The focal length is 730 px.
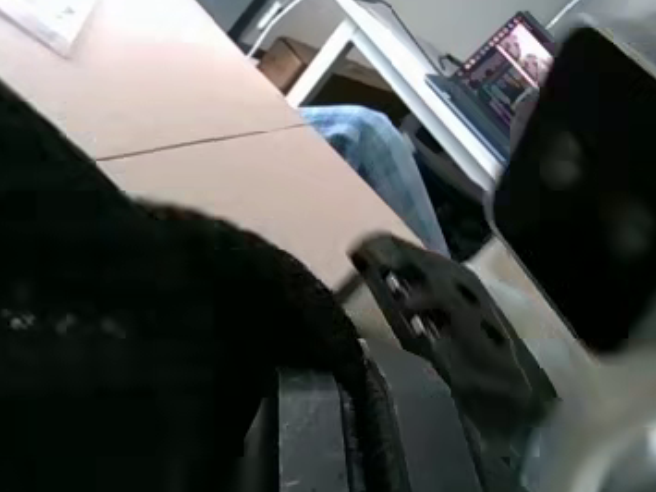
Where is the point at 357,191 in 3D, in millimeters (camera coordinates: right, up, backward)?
(26, 49, -681)

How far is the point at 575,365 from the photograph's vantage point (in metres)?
0.125

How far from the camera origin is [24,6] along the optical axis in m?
0.459

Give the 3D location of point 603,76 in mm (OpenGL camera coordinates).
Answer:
(41, 25, -114)

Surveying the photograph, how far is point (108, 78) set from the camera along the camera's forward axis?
0.475 m

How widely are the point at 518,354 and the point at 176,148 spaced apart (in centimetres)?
37.8

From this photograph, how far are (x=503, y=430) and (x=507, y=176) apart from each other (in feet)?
0.144

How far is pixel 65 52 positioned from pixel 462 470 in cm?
45.1

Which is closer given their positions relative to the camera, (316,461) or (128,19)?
(316,461)

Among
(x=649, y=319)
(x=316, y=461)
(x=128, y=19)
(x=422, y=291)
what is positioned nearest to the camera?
(x=316, y=461)

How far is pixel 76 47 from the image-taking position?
1.550 ft

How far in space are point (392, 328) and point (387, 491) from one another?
2.98 inches

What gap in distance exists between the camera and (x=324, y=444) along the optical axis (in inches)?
2.71

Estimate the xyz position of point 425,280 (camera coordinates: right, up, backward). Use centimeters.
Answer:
(1.9, -0.7, -14.6)

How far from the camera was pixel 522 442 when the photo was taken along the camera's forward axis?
0.408 feet

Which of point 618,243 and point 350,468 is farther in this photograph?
point 618,243

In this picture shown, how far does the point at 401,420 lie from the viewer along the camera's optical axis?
0.238 feet

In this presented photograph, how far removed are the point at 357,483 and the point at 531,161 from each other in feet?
0.255

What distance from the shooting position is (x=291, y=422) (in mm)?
71

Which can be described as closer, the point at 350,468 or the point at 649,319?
the point at 350,468

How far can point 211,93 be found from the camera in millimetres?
585

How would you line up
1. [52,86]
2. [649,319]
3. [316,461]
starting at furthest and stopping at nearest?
[52,86] → [649,319] → [316,461]

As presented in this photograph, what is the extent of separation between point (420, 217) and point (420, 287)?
0.692m
